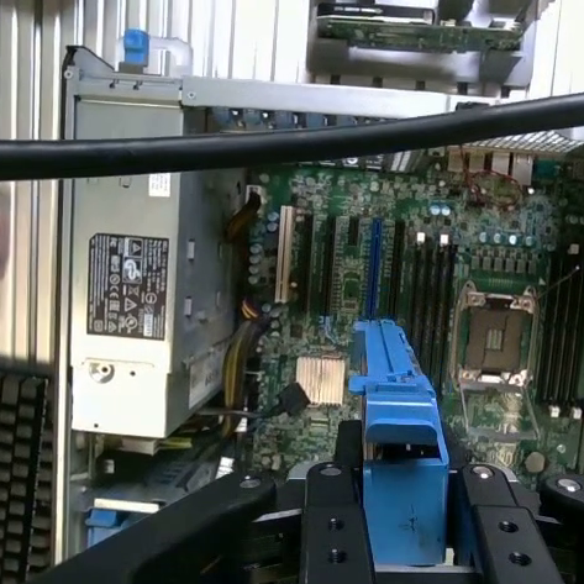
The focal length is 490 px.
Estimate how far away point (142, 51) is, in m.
0.294
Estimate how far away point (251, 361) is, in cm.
45.8
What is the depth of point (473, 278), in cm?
44.9
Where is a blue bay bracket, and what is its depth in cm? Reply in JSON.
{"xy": [403, 488], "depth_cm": 11.3}
